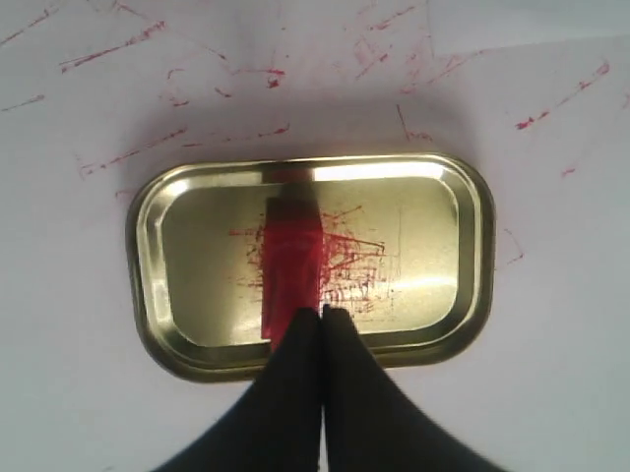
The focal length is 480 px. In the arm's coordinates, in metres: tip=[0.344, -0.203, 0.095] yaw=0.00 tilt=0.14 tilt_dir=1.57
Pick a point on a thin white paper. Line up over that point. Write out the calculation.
Thin white paper: pixel (465, 25)
Going straight down, the gripper lands at: (317, 277)
Gap right in the picture ≈ 0.052 m
Gap up in the picture ≈ 0.086 m
Picture right, in the arm's axes = (cos(yaw), sin(yaw)) = (cos(0.00), sin(0.00)) = (1.000, 0.000)
Picture up, in the arm's axes = (-sin(yaw), cos(yaw)) = (0.000, 1.000)
Move = gap right · picture right + gap up · picture up = 0.052 · (1.000, 0.000) + 0.086 · (0.000, 1.000) = (0.052, 0.086) m
New position = tip + move = (0.344, -0.203) + (0.052, 0.086) = (0.396, -0.117) m
Distance to move = √(0.052² + 0.086²) = 0.100 m
Lined up to begin with (within 0.02 m)? 0.100 ≥ 0.02, so no
